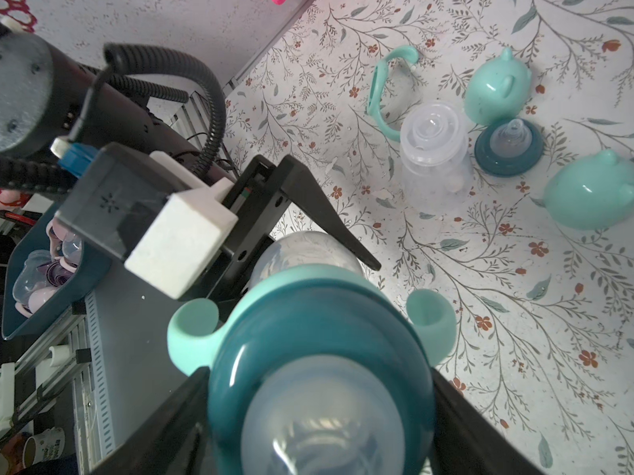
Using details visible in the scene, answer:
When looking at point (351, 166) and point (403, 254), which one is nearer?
point (403, 254)

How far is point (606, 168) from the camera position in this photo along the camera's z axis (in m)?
0.24

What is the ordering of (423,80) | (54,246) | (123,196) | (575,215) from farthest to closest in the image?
(54,246), (423,80), (575,215), (123,196)

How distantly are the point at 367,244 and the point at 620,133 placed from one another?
0.29 metres

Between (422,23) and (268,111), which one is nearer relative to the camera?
(422,23)

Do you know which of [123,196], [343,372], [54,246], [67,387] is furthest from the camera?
[54,246]

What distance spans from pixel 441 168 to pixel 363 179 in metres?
0.17

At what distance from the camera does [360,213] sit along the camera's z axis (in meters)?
0.39

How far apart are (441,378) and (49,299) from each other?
2.676 feet

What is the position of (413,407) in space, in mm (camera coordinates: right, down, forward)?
(25, 41, 69)

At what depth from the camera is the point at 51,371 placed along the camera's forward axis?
0.65m

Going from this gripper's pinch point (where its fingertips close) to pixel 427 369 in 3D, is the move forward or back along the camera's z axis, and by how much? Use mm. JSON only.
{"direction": "back", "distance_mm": 22}

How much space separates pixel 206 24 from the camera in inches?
21.55

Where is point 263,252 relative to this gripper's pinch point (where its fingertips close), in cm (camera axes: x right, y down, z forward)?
(-3.6, -4.0, 8.0)

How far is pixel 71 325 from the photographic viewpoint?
650 mm

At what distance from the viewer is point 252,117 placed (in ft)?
1.74

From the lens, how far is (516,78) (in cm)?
29.2

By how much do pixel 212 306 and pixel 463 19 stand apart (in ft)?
1.61

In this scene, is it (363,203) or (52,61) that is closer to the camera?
(52,61)

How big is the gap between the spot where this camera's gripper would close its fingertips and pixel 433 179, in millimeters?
223

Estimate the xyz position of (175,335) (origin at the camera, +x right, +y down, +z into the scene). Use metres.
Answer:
(-0.055, 0.035, 0.103)

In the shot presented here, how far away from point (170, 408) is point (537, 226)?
0.37 meters

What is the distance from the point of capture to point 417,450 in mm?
70

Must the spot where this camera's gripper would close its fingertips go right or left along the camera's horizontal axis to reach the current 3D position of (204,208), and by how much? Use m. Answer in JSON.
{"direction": "left", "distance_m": 0.041}

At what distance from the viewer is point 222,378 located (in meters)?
0.07

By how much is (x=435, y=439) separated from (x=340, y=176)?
1.198ft

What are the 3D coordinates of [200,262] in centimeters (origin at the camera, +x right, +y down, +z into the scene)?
(-4.1, 0.8, 9.4)
